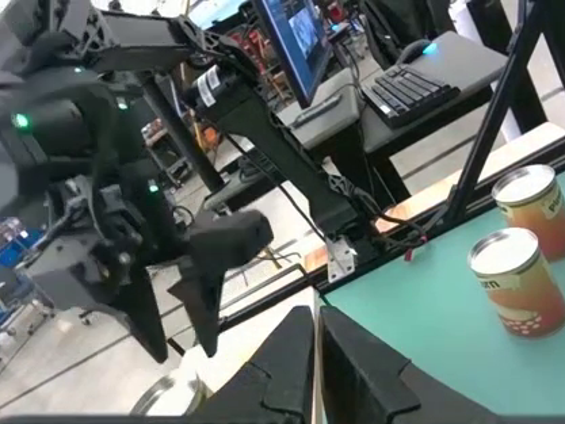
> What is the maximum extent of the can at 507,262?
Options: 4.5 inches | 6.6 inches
4.5 inches
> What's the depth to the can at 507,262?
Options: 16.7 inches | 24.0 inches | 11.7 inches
16.7 inches
